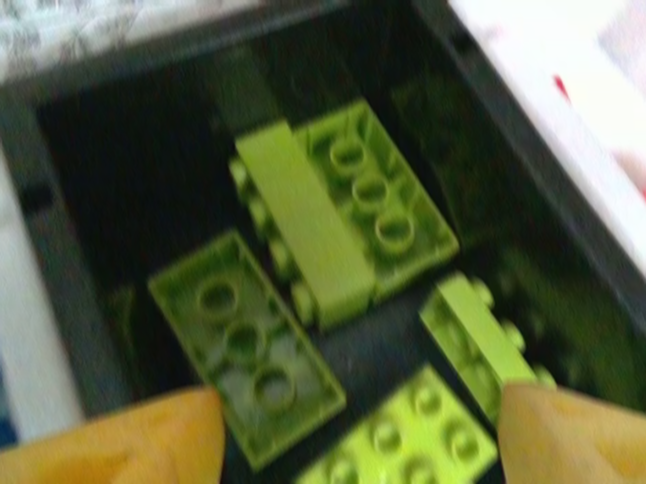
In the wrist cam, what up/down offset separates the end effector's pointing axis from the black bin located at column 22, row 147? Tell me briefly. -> You need 3.3 cm up.
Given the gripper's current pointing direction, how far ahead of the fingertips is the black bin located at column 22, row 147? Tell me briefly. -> Close to 4.7 cm.
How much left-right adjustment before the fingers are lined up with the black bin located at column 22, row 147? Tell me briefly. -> Maybe 7.7 cm left.
